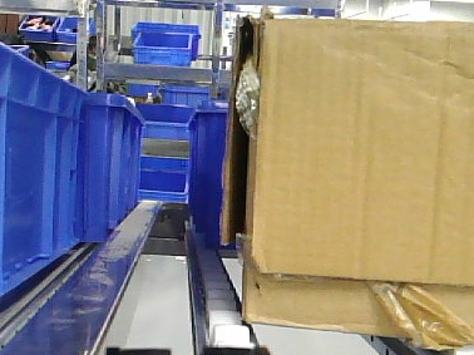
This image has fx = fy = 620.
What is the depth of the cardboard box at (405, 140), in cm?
36.4
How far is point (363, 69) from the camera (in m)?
0.368
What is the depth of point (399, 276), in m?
0.373
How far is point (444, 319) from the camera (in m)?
0.375
